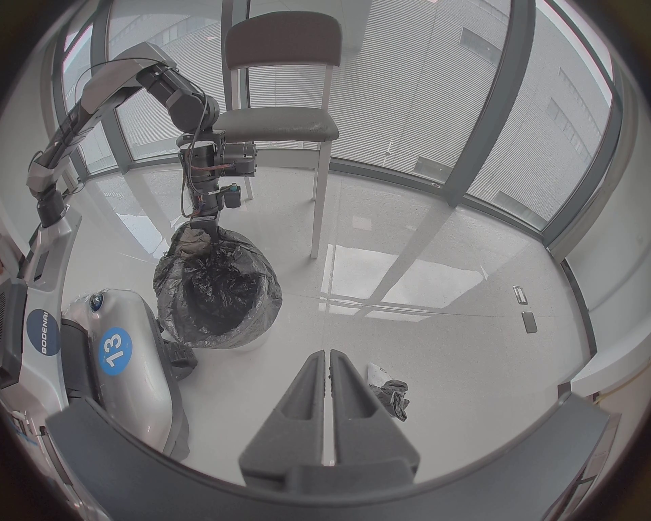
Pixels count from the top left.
In camera coordinates, the spot at pixel <451, 375> has a depth of 0.441 m.
Depth-wise, of the spot at pixel <232, 364> and the spot at pixel <311, 286>, the nearer is the spot at pixel <232, 364>.
Looking through the camera, the spot at pixel <209, 203> is about 0.268 m away.
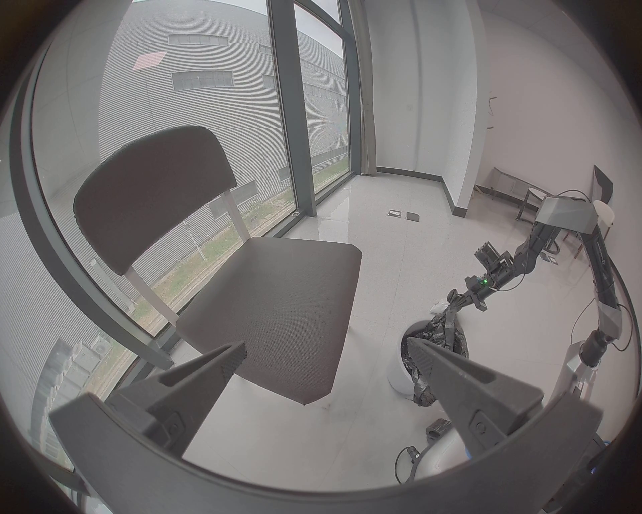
In camera coordinates, the spot at pixel <240, 388> has a depth of 0.550 m.
Depth-wise, of the spot at pixel <184, 183> and the spot at pixel <269, 397>, the nearer is the spot at pixel <184, 183>.
Looking through the camera, the spot at pixel <458, 230> is about 1.244 m away.
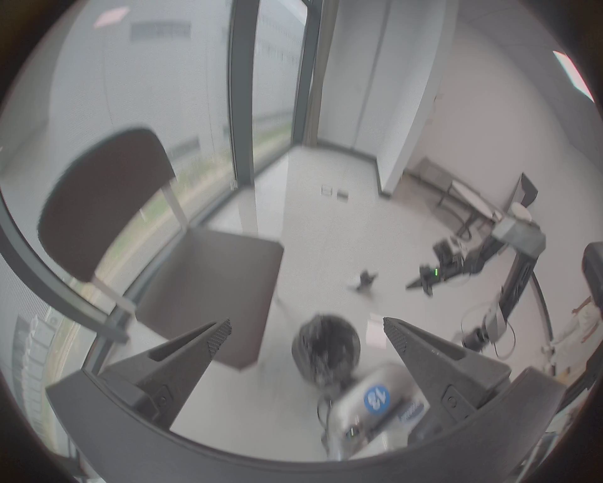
In camera coordinates, the spot at pixel <315, 193> has a depth of 1.540 m.
Depth-wise, of the spot at pixel <354, 109> and the spot at pixel <373, 255>, the nearer is the spot at pixel <373, 255>.
Looking through the camera, the spot at pixel <211, 122> is about 0.874 m away.
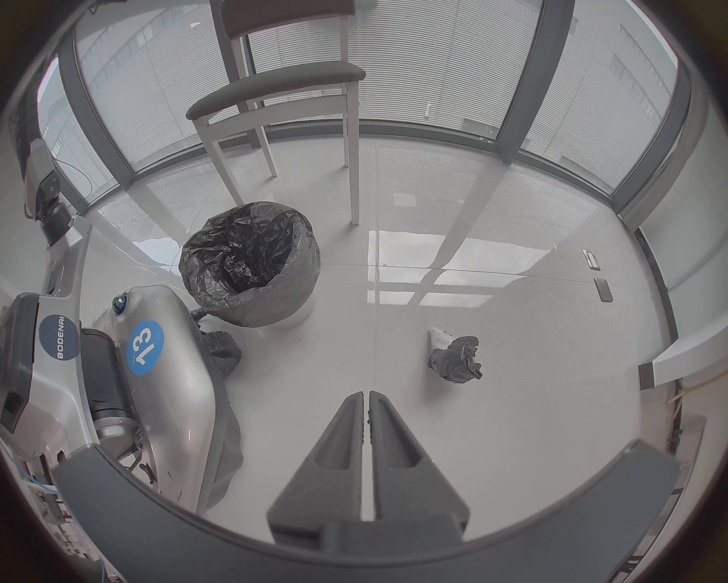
In camera coordinates, the spot at pixel <313, 252> has a depth of 0.344 m.
Depth-wise, of the spot at pixel <454, 188> and the spot at pixel <443, 364>, the nearer is the spot at pixel <443, 364>.
Looking through the camera, the spot at pixel <420, 360> is about 0.466 m away.
